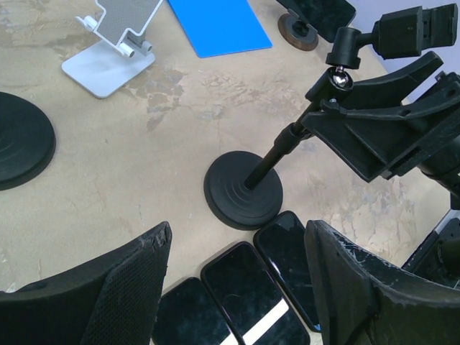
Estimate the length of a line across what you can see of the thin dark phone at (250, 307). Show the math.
Actual span: about 7.3 cm
Endpoints: (229, 321), (280, 289)
Span in pixels = sqrt((280 - 229)^2 + (321 - 289)^2) = 60 px
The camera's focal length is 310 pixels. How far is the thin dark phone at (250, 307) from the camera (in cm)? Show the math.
Distance from the camera = focal length * actual span / span in pixels = 310 * 7.3 / 60 = 37.7 cm
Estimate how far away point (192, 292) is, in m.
0.34
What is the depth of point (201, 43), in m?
0.50
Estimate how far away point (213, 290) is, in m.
0.35
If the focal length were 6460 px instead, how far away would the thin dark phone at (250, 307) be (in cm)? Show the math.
Distance from the camera = focal length * actual span / span in pixels = 6460 * 7.3 / 60 = 786.0 cm
